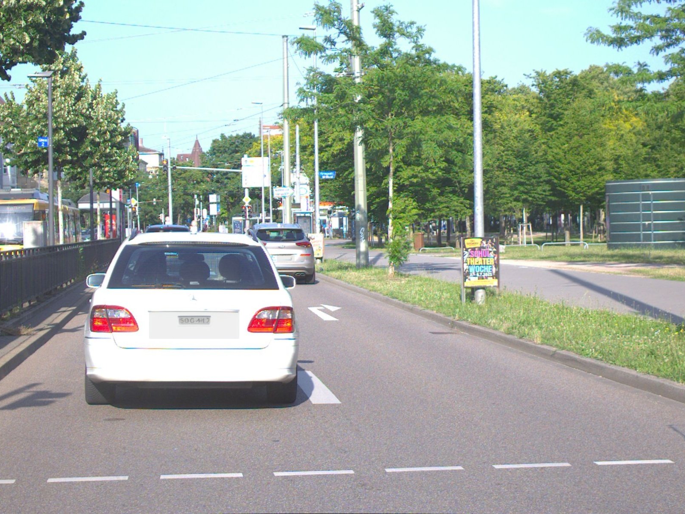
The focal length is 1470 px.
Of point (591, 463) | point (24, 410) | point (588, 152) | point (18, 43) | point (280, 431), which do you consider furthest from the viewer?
point (588, 152)

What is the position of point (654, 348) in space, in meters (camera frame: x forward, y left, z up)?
(16.03, -3.40, -1.00)

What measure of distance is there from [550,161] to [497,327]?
55.4 m

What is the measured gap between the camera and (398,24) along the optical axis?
118 feet

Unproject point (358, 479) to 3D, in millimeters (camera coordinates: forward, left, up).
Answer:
(8867, -97, -1334)

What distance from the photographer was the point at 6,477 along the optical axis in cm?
911

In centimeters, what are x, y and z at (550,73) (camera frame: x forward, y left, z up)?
(7977, -1130, 989)

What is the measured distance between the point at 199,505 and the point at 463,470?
1.78m

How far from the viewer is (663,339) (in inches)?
669

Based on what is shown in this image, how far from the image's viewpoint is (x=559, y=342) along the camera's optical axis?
1779 centimetres

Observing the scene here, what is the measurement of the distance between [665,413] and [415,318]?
13.2 m

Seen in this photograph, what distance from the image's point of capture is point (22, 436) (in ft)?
34.9

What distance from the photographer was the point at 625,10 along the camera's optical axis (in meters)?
33.6

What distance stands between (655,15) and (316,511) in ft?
90.4

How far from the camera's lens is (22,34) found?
1963 centimetres

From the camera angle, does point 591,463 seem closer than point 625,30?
Yes

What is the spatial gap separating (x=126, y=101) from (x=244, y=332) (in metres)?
29.2

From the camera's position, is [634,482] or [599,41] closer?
[634,482]

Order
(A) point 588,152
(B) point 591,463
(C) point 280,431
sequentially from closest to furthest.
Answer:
(B) point 591,463 → (C) point 280,431 → (A) point 588,152

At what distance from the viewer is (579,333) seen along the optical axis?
18317mm

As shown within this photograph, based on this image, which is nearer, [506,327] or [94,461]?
[94,461]

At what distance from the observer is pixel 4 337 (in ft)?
58.1

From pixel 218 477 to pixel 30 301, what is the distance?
13753 mm
